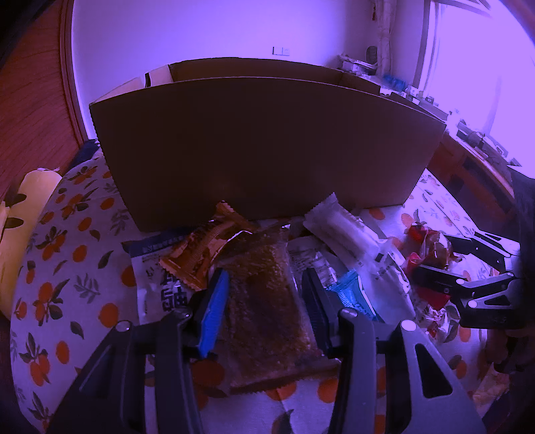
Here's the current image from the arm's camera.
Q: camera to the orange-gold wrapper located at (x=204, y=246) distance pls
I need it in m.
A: 0.129m
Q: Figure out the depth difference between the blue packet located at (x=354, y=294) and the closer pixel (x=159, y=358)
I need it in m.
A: 0.073m
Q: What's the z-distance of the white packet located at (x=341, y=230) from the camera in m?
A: 0.143m
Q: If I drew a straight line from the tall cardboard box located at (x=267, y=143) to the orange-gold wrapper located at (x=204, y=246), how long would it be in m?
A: 0.078m
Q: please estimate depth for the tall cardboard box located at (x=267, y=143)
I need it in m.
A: 0.124m
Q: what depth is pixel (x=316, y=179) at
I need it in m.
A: 0.159m
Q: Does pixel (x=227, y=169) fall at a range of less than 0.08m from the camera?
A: nope
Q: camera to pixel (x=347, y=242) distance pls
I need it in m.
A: 0.140m
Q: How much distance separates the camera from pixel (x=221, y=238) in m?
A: 0.134m
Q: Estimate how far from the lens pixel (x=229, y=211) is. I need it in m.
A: 0.150m
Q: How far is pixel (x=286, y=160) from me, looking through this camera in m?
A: 0.138m
